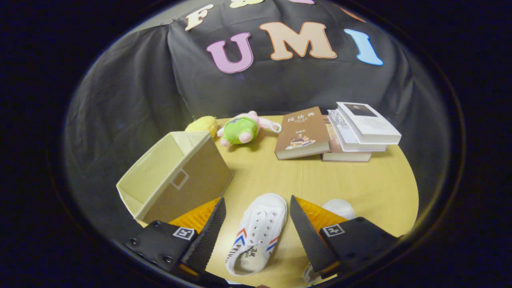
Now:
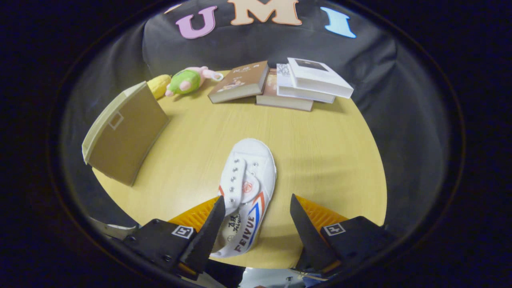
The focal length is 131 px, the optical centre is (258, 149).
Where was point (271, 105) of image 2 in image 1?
[336, 160]
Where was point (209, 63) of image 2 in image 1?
[252, 108]
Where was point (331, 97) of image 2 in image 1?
[384, 146]
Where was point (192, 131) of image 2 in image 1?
[266, 191]
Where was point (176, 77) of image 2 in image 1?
[232, 125]
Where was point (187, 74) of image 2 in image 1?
[245, 123]
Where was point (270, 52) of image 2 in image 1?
[312, 96]
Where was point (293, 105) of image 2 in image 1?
[355, 158]
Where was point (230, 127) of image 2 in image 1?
[306, 187]
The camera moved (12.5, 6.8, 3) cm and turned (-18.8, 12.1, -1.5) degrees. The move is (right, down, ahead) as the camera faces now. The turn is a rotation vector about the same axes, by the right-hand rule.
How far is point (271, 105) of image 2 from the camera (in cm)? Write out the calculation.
Same point in image 1: (336, 160)
Lens distortion: too large to triangulate
Estimated depth: about 36.0 cm
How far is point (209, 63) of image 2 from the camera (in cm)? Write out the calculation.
Same point in image 1: (252, 108)
Lens distortion: too large to triangulate
Estimated depth: about 61.2 cm
